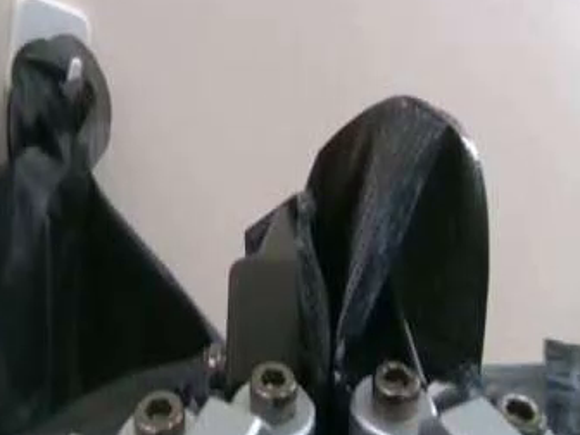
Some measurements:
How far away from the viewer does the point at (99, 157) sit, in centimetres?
I'd say 34.9 cm.

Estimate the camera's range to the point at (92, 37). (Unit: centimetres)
Somewhere near 36.0 cm.

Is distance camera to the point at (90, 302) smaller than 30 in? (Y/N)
Y

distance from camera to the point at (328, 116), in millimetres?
It's roughly 556 mm from the lens.

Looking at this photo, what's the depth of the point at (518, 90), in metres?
Roughly 0.877 m.

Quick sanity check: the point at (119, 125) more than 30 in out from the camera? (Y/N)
N

